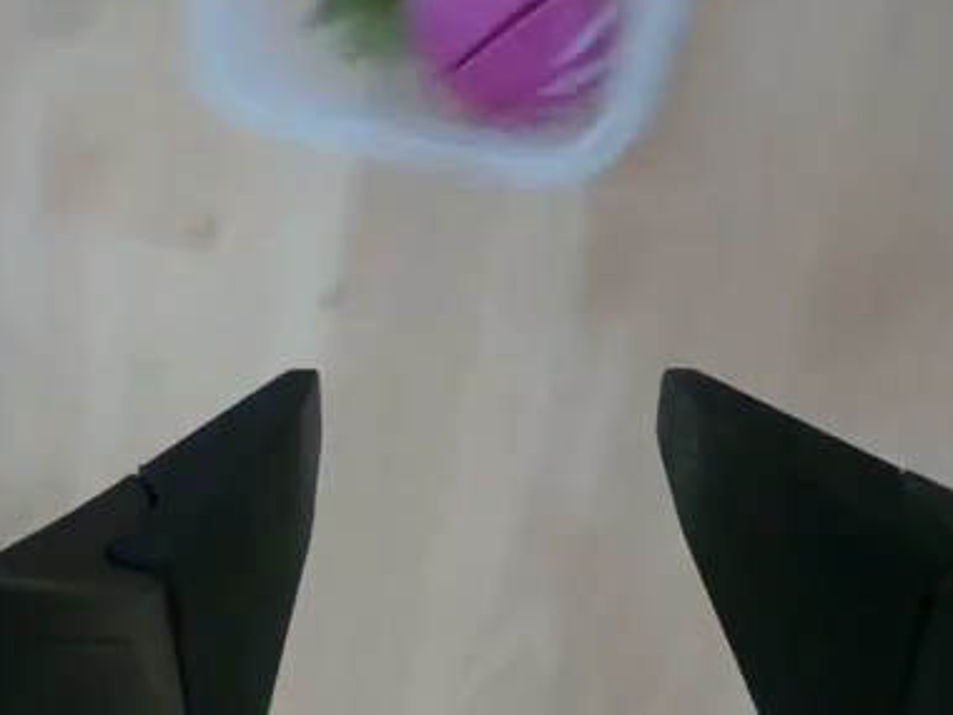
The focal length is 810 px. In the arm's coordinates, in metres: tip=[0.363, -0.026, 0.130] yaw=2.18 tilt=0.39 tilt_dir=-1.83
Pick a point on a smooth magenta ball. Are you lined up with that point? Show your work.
Smooth magenta ball: at (510, 18)
Spot straight below the gripper: (578, 310)
Error right in the picture ≈ -0.013 m
Error up in the picture ≈ 0.075 m
Picture right, in the arm's axes = (cos(yaw), sin(yaw)) = (cos(2.18), sin(2.18)) = (-0.572, 0.820)
Picture up, in the arm's axes = (-sin(yaw), cos(yaw)) = (-0.820, -0.572)
Move = error right × picture right + error up × picture up = -0.013 × (-0.572, 0.820) + 0.075 × (-0.820, -0.572) = (-0.054, -0.054) m
Target = tip + move = (0.363, -0.026) + (-0.054, -0.054) = (0.309, -0.080) m
Length of the move = √((-0.054)² + (-0.054)²) = 0.076 m
Lined up (within 0.02 m)? 0.076 ≥ 0.02, so no
